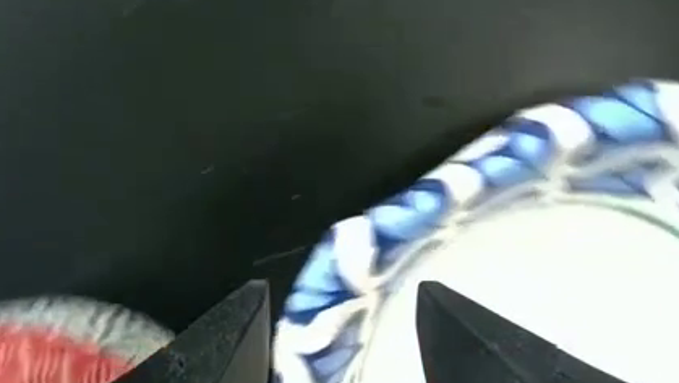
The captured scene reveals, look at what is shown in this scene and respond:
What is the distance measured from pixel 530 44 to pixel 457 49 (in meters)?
0.022

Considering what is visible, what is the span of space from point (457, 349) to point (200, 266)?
105mm

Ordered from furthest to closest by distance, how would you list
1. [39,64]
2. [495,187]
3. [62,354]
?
[39,64] → [495,187] → [62,354]

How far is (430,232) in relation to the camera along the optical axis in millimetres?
130

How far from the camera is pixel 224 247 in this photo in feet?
0.549

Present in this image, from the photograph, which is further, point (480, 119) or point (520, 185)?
point (480, 119)

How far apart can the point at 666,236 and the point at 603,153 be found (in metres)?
0.048

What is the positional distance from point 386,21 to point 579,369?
119 mm

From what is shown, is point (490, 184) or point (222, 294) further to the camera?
point (222, 294)

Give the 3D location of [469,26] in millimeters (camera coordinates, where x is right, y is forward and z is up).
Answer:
(38, 162, 49)

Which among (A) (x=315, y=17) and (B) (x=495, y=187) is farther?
(A) (x=315, y=17)

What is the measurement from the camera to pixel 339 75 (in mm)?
162

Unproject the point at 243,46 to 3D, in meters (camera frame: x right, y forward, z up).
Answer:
(-0.030, 0.161, 0.044)

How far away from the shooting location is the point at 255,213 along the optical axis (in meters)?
0.166

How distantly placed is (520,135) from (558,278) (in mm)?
58

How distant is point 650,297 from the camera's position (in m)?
0.164

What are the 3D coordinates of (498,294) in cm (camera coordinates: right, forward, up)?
(4.7, 16.0, -3.1)

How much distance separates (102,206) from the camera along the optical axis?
0.542 ft

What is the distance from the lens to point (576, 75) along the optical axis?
16.5cm

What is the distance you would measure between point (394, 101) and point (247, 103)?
0.149 ft

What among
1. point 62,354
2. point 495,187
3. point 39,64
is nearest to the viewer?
point 62,354

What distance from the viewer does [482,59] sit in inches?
6.43

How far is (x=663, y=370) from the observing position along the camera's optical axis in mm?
167
